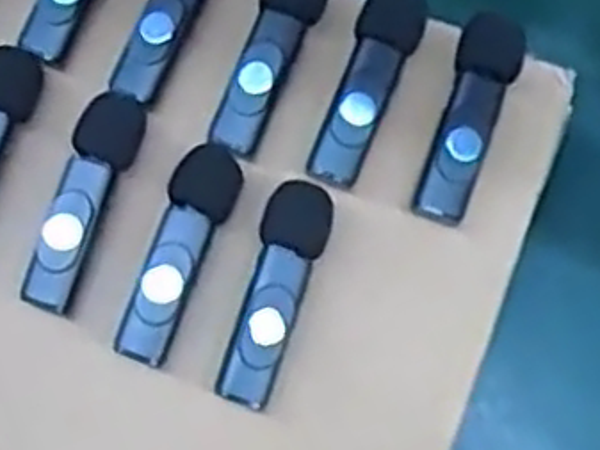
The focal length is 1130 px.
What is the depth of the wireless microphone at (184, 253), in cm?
32.5
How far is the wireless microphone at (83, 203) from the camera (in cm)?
32.9
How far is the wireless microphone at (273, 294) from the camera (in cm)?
31.9
